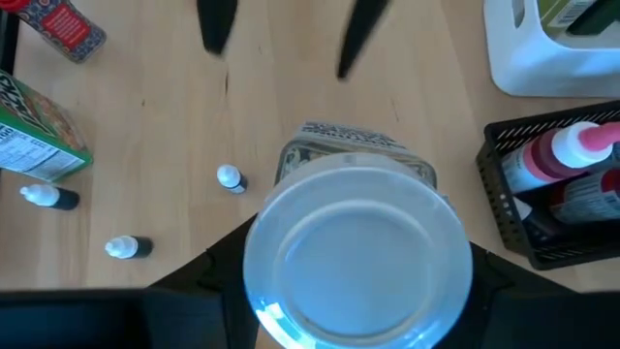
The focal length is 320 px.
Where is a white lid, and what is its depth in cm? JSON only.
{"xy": [358, 258], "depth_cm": 5.5}
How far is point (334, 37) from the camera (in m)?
0.333
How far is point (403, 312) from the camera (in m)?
0.055
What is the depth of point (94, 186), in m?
0.301
